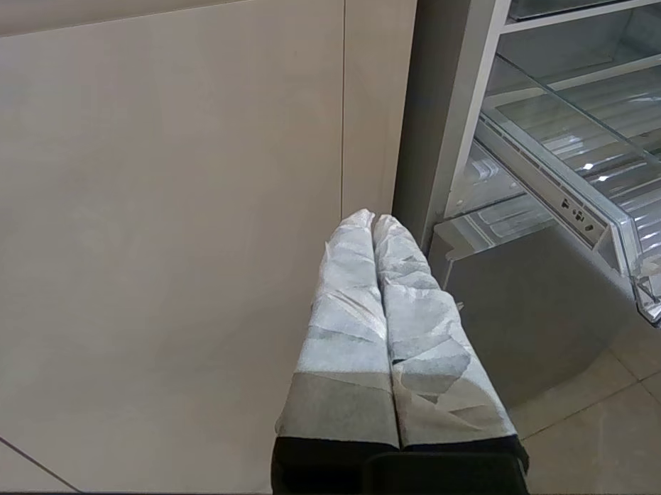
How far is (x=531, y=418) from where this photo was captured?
1185mm

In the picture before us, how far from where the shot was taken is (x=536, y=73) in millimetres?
536

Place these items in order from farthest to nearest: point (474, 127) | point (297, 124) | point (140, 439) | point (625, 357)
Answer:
point (625, 357), point (140, 439), point (474, 127), point (297, 124)

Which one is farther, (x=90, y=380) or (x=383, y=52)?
(x=90, y=380)

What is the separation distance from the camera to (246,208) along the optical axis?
1.503ft

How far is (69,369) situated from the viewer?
1.667 feet

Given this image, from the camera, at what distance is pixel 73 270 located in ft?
1.379

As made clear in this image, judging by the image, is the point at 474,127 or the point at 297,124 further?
the point at 474,127

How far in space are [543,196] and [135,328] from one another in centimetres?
45.6

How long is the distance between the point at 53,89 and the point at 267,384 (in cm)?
52.7

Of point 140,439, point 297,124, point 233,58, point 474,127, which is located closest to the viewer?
point 233,58

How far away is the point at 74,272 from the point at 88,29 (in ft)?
0.713

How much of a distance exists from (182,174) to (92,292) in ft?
0.504

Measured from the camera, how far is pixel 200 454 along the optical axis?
31.81 inches

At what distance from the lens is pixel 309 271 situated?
0.571 m

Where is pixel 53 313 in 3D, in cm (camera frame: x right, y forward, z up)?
(-26.4, 44.5, -6.3)

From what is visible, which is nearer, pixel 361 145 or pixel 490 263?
pixel 361 145

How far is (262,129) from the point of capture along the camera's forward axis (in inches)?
15.92

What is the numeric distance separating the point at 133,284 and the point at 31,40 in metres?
0.237

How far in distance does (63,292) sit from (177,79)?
0.231 meters

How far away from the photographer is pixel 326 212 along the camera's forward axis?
512 mm

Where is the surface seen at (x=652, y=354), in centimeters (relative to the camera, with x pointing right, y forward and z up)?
(89.9, 131.3, -30.0)

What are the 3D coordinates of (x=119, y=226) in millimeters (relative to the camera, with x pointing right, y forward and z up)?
(-185, 410, 19)
